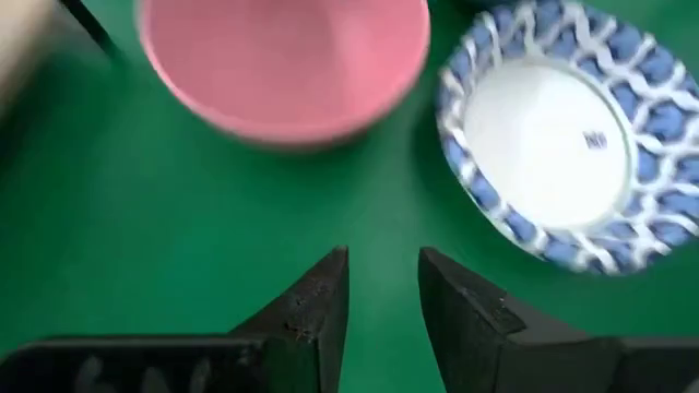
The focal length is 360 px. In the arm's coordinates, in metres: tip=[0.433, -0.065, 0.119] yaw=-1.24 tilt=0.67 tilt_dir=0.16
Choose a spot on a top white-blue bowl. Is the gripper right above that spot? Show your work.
Top white-blue bowl: at (569, 99)
Where the gripper would land: (345, 288)
Offset right in the picture ≈ 0.169 m
Offset up in the picture ≈ 0.139 m
Picture right, in the arm's axes = (cos(yaw), sin(yaw)) = (cos(-1.24), sin(-1.24)) = (0.325, -0.946)
Picture up, in the arm's axes = (-sin(yaw), cos(yaw)) = (0.946, 0.325)
Move = offset right × picture right + offset up × picture up = 0.169 × (0.325, -0.946) + 0.139 × (0.946, 0.325) = (0.186, -0.115) m
Goal = tip + move = (0.433, -0.065) + (0.186, -0.115) = (0.619, -0.180) m
Length of the move = √(0.186² + (-0.115)²) = 0.219 m
Lined up (within 0.02 m)? 0.219 ≥ 0.02, so no
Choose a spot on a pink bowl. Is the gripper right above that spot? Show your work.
Pink bowl: at (289, 70)
Where the gripper would land: (345, 288)
Offset right in the picture ≈ -0.041 m
Offset up in the picture ≈ 0.144 m
Picture right, in the arm's axes = (cos(yaw), sin(yaw)) = (cos(-1.24), sin(-1.24)) = (0.325, -0.946)
Picture up, in the arm's axes = (-sin(yaw), cos(yaw)) = (0.946, 0.325)
Move = offset right × picture right + offset up × picture up = -0.041 × (0.325, -0.946) + 0.144 × (0.946, 0.325) = (0.123, 0.086) m
Goal = tip + move = (0.433, -0.065) + (0.123, 0.086) = (0.556, 0.021) m
Length of the move = √(0.123² + 0.086²) = 0.150 m
Lined up (within 0.02 m)? 0.150 ≥ 0.02, so no
